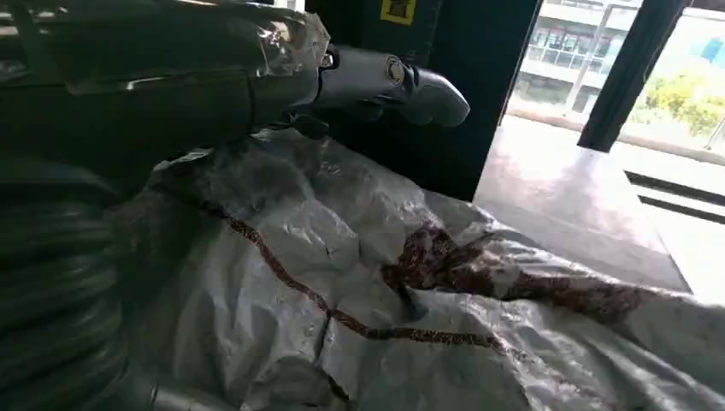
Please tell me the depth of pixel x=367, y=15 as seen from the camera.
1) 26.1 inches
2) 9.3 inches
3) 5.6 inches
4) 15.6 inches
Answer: 2
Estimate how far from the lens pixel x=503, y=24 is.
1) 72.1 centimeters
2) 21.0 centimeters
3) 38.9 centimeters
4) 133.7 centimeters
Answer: 2
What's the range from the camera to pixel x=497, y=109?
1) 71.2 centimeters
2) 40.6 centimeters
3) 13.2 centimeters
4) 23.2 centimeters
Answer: 4
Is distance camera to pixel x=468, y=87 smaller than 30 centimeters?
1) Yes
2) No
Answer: 1
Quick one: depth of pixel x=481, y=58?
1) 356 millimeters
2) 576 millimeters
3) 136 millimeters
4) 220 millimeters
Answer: 4
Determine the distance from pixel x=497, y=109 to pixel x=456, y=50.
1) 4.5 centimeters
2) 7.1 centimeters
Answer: 1
